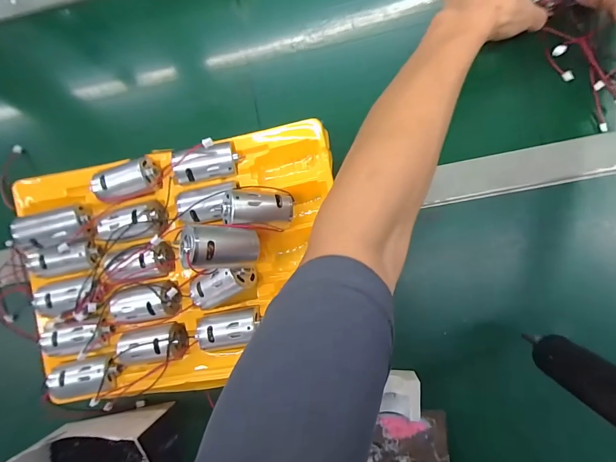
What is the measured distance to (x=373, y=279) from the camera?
0.611 feet

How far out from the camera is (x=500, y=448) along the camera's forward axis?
0.362 m

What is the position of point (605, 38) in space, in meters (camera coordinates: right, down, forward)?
(0.301, -0.195, 0.350)

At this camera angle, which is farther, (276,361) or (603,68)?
(603,68)

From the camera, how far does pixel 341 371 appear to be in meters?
0.169

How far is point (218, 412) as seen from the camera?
172mm

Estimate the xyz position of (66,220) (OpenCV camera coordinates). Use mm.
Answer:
(-235, -10, 337)

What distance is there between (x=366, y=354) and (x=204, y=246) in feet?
0.488

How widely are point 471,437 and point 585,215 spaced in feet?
0.894

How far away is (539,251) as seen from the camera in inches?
15.61

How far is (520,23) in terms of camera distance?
31.7 cm

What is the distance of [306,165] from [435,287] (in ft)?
0.693

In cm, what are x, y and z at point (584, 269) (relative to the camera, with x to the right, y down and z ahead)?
(30.5, 4.2, 38.1)

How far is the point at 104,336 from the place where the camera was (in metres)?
0.340

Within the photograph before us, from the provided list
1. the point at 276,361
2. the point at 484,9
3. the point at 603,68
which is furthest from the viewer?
the point at 603,68

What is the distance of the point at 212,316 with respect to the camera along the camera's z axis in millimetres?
332

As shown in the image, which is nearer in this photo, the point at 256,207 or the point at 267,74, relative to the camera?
the point at 256,207

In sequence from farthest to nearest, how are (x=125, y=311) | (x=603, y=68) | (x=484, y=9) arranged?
(x=603, y=68)
(x=125, y=311)
(x=484, y=9)

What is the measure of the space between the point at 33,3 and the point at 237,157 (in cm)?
38.7

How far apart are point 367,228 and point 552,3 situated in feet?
1.175

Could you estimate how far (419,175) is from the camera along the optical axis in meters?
0.217

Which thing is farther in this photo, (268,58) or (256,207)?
(268,58)

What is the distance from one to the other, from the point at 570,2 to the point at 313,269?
391mm
